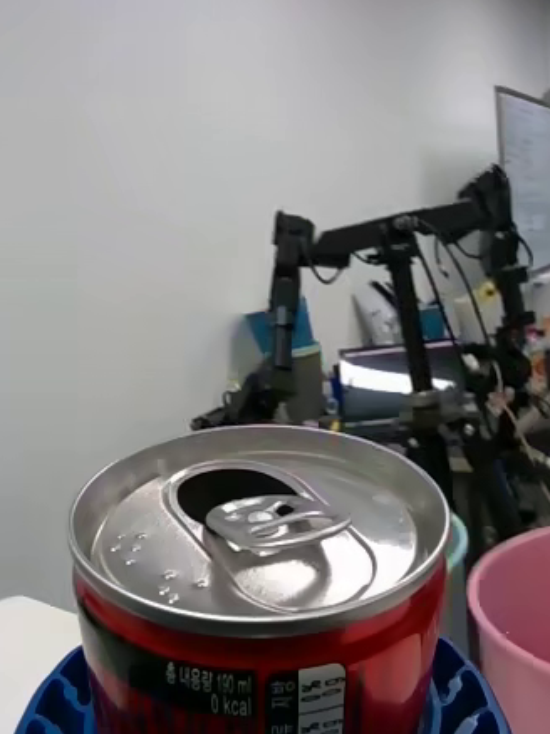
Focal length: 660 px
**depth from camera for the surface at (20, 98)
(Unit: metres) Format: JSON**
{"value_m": 1.553}

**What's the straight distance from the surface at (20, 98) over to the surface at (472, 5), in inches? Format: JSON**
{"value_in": 122.6}

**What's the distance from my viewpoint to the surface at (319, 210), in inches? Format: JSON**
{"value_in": 99.0}

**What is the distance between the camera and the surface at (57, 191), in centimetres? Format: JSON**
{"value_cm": 162.1}

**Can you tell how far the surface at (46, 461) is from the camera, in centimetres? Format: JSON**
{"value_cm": 154.9}

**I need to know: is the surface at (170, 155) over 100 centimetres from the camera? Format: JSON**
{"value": true}

